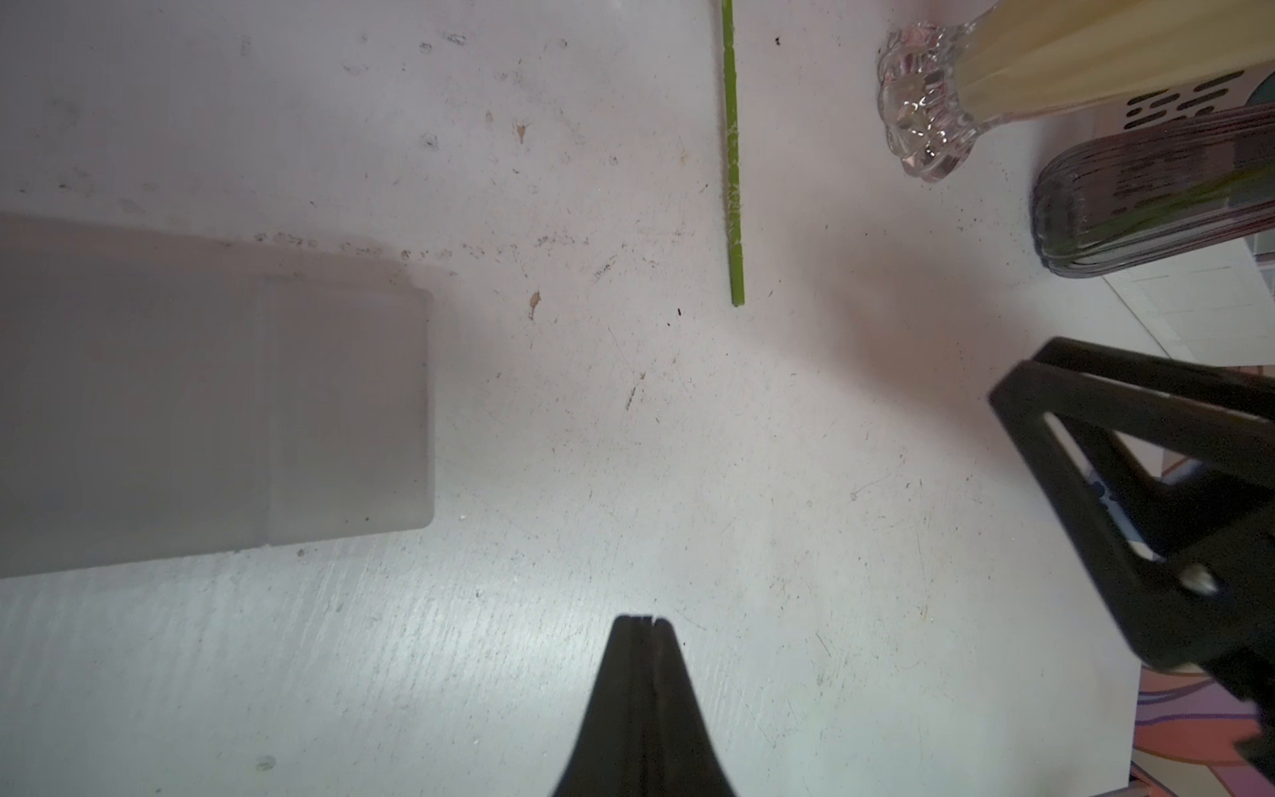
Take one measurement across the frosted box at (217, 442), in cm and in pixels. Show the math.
Actual size ≈ 8.4 cm
Opposite edges: (217, 241), (217, 551)
Apparent size = 551 - 241 = 310 px
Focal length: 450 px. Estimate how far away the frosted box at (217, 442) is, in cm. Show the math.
Depth = focal length · actual size / apparent size = 450 · 8.4 / 310 = 12.2 cm
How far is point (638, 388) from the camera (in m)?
0.20
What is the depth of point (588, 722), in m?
0.07
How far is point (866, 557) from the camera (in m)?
0.28
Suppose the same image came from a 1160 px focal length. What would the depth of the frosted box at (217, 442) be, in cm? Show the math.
Depth = focal length · actual size / apparent size = 1160 · 8.4 / 310 = 31.4 cm
